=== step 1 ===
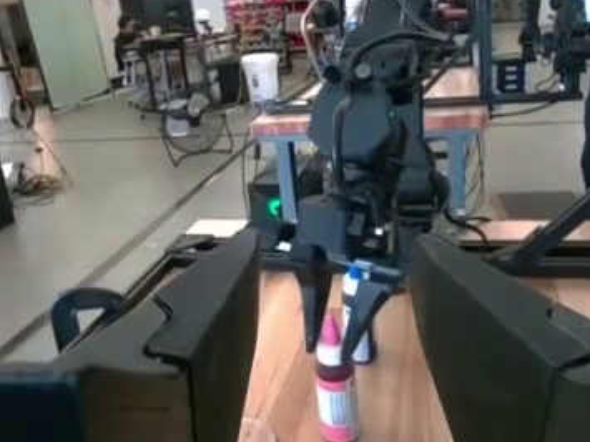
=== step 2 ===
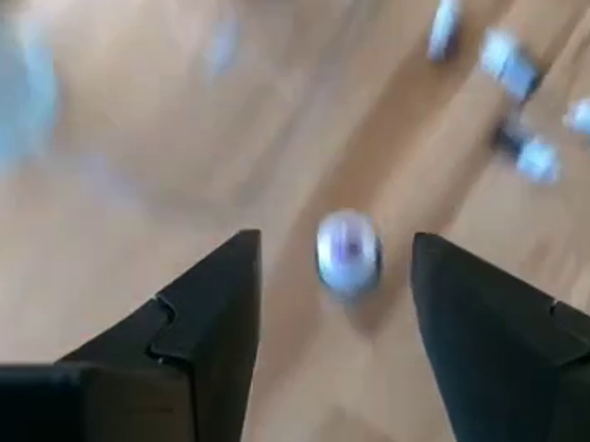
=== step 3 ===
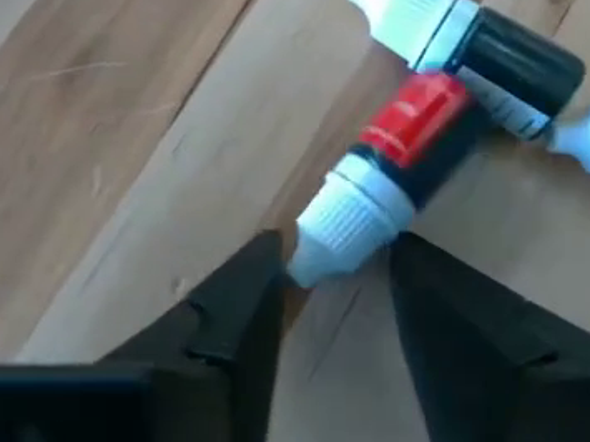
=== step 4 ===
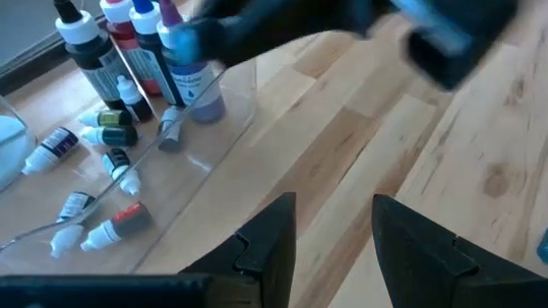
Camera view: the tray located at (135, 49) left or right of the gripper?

Left

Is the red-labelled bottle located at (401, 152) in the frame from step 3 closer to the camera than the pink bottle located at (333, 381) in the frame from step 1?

Yes

